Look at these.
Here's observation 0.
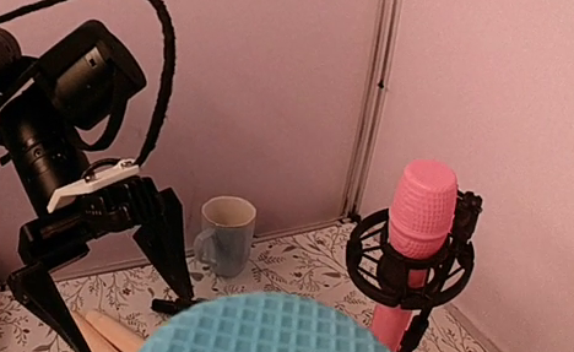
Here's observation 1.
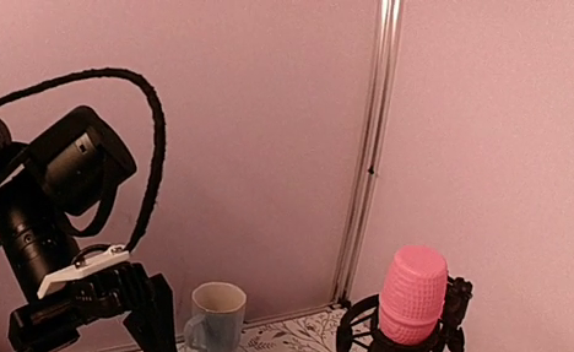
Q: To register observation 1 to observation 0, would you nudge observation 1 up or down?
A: Up.
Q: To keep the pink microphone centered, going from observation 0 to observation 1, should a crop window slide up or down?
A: Down.
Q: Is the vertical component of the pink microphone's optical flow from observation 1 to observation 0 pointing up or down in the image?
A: Up.
